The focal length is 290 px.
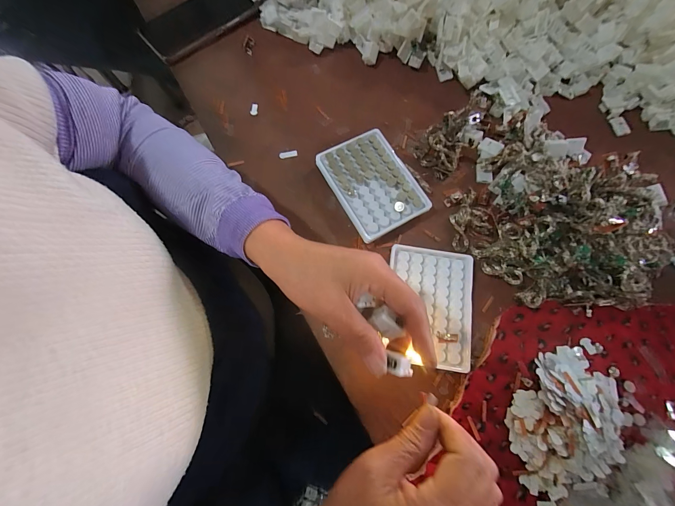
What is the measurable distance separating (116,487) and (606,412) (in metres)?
0.413

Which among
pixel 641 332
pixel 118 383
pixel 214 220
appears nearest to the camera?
pixel 118 383

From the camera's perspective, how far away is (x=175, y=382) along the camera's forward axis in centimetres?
22.3

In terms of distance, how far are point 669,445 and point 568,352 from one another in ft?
0.401

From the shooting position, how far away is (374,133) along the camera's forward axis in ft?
1.268

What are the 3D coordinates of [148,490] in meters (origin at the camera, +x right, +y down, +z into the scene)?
(-0.119, 0.150, 0.186)

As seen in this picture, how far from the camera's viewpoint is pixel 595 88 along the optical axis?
43.6cm

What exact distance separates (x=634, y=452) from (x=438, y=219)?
1.004 feet

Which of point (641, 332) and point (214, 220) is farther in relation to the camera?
point (641, 332)

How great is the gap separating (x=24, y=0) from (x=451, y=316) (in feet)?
3.615

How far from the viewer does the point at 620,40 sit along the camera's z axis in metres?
0.425

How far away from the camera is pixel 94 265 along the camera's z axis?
0.200 metres

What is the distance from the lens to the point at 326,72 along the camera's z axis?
0.438 metres

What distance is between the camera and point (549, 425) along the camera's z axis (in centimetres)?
29.4

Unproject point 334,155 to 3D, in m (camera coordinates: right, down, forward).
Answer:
(-0.004, -0.124, 0.375)

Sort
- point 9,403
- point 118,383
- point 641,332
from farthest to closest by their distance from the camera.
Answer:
point 641,332, point 118,383, point 9,403

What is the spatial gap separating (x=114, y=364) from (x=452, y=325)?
0.305m

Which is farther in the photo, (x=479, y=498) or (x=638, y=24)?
(x=638, y=24)

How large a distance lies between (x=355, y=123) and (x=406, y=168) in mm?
99

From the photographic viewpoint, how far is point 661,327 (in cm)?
33.4

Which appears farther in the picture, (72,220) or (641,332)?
(641,332)

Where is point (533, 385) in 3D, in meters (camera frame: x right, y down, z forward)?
(0.206, 0.140, 0.310)

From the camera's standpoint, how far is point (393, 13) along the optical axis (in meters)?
0.415
